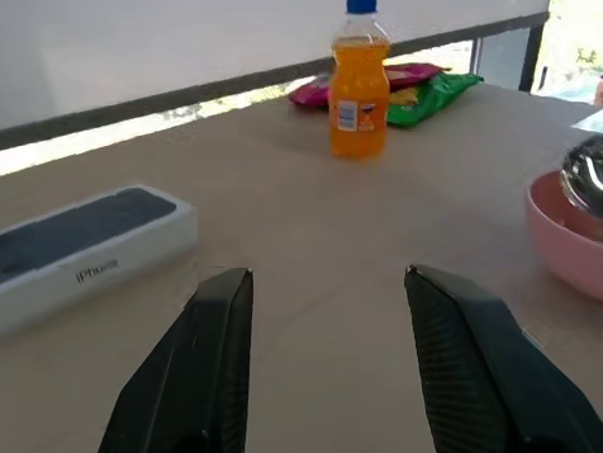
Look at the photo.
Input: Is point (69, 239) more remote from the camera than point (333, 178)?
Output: no
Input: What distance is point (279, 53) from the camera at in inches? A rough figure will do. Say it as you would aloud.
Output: thirty-five inches
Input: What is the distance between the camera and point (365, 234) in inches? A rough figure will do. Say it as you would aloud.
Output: sixteen inches
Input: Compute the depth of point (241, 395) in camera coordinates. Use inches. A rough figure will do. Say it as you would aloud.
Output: three inches
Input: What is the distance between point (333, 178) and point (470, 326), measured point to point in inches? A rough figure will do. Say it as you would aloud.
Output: seventeen inches
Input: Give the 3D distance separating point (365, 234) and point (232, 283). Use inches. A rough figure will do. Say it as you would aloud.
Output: thirteen inches
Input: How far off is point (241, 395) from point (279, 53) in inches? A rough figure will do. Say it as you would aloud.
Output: thirty-five inches
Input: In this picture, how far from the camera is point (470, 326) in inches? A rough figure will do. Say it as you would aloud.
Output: three inches
